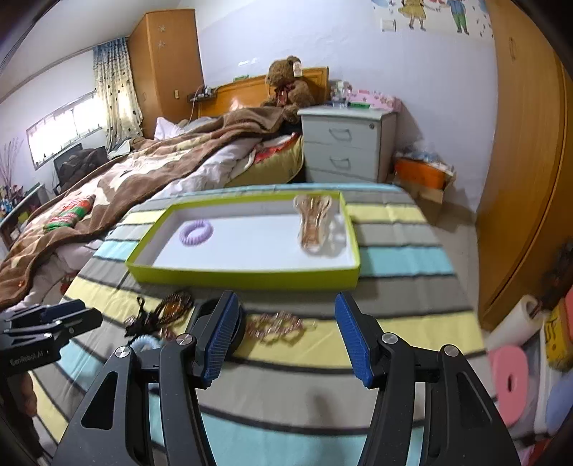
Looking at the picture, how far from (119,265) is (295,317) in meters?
0.285

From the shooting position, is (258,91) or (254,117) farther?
(258,91)

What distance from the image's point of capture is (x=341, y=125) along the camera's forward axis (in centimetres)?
85.3

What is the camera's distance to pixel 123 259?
0.287 metres

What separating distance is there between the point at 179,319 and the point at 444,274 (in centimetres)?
29.8

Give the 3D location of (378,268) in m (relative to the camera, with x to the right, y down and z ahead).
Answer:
(0.105, 0.031, 0.230)

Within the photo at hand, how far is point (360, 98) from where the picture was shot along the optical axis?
96.7cm

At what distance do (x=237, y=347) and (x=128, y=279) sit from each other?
0.198m

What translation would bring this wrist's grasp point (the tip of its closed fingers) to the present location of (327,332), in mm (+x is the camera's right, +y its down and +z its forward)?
(36, 44, 50)

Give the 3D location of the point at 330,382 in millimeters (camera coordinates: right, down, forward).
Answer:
(35, 110, 144)

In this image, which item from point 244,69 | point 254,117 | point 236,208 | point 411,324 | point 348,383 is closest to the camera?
point 348,383

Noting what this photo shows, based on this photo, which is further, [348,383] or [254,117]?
[254,117]

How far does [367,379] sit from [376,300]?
150mm

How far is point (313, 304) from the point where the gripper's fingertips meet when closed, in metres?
0.084

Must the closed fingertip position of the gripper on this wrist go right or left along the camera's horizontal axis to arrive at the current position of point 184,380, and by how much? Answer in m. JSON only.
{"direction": "left", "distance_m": 0.032}

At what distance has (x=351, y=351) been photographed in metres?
0.082

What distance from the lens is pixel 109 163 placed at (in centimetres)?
135.2

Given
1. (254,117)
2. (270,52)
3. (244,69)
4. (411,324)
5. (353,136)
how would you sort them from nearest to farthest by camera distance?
1. (411,324)
2. (353,136)
3. (254,117)
4. (270,52)
5. (244,69)

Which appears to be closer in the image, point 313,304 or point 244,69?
point 313,304

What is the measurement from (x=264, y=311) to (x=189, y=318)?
0.259ft

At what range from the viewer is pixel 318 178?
1.091 m

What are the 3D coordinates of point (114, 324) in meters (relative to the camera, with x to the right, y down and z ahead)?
(-0.205, 0.100, 0.192)

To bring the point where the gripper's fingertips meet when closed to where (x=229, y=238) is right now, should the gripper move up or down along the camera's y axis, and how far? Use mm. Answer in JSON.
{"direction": "up", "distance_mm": 39}

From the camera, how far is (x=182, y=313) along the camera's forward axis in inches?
8.01

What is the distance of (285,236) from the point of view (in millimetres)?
290

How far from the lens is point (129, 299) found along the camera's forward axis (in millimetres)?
222

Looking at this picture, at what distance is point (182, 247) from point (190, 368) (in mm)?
257
